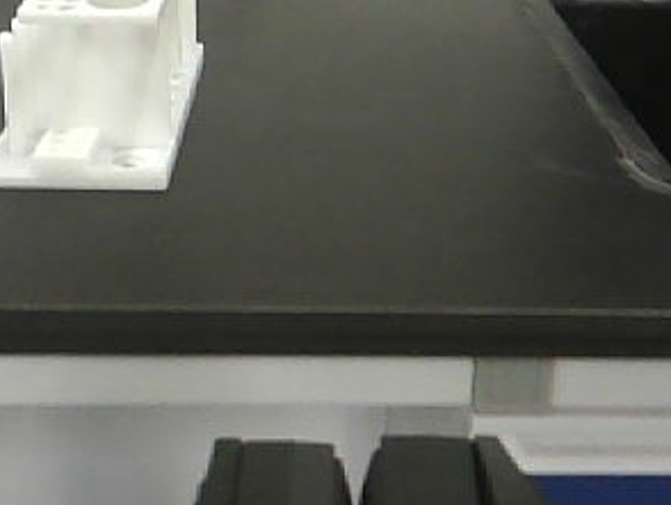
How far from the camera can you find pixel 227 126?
27.03 inches

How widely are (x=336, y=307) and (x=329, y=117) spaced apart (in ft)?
0.767

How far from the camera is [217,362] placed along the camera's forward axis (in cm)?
51.0

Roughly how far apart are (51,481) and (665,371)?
61.1 cm

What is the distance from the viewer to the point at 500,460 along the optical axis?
11.8cm

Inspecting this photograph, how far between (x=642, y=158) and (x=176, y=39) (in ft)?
0.992

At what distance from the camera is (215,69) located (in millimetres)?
781

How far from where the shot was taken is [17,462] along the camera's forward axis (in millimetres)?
965

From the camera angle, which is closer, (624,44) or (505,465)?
(505,465)

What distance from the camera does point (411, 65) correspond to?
80.4 cm

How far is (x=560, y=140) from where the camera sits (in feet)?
2.242

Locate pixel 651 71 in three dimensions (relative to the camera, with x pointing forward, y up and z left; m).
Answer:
(1.014, 0.163, -0.285)

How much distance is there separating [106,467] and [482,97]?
46.5 cm

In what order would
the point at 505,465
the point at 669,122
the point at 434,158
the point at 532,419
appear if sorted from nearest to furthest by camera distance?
1. the point at 505,465
2. the point at 532,419
3. the point at 434,158
4. the point at 669,122

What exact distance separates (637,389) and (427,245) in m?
0.120

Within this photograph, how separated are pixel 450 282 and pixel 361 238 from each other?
59mm

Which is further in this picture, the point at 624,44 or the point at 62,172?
the point at 624,44

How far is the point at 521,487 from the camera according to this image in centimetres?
11.2

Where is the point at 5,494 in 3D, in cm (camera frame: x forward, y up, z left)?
(98.1, -20.6, 28.1)

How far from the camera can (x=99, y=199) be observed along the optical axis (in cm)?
59.0

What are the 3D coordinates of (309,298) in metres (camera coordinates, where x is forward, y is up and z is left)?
(0.508, -0.020, 0.012)

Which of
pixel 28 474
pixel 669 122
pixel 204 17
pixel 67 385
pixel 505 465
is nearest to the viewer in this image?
pixel 505 465

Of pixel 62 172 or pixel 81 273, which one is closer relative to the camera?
pixel 81 273
